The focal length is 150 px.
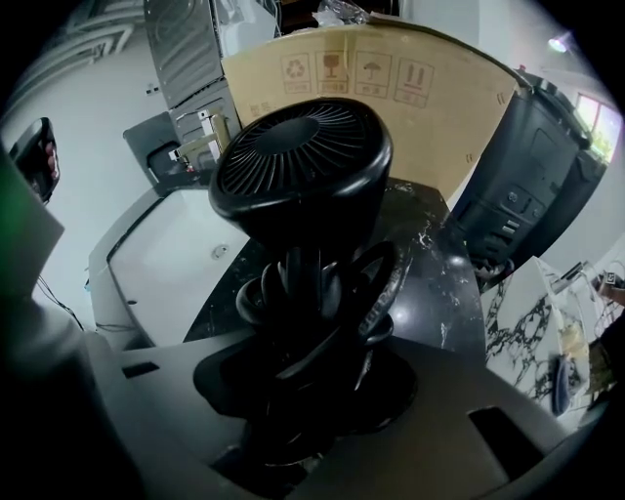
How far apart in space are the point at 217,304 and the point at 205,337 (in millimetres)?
35

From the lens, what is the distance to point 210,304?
0.13 metres

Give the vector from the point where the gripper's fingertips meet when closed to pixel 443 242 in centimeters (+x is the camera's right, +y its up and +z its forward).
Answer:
(18.4, 6.2, 5.4)

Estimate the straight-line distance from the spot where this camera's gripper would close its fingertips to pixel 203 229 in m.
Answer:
0.43

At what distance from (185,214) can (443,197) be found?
0.72 m

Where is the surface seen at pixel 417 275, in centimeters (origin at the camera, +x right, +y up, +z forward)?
(11.3, -2.8, 13.9)

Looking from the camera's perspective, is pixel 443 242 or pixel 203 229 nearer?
pixel 443 242

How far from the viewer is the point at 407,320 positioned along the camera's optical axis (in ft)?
0.37

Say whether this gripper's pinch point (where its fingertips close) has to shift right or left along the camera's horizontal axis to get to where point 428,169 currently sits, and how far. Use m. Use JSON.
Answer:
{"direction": "right", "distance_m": 0.237}

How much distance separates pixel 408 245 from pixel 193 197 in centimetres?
55.3

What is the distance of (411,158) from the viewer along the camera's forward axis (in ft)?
0.74

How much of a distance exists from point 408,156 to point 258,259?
0.32 m

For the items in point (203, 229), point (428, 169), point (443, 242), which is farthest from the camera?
point (203, 229)

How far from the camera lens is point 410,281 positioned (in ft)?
0.45

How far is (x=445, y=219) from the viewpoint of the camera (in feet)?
0.62

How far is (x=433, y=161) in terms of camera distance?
21.1 cm

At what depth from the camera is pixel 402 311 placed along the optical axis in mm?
120

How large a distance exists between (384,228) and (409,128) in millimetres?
199

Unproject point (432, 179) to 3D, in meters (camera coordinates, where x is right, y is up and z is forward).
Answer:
(0.245, 0.144, 0.236)

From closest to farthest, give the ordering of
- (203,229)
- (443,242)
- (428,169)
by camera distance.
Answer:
1. (443,242)
2. (428,169)
3. (203,229)

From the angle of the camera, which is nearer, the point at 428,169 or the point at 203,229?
the point at 428,169

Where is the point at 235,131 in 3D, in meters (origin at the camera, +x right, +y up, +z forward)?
(-0.185, 0.287, 0.277)

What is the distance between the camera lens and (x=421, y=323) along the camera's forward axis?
11.0 cm

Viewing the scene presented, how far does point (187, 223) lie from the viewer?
39.0cm
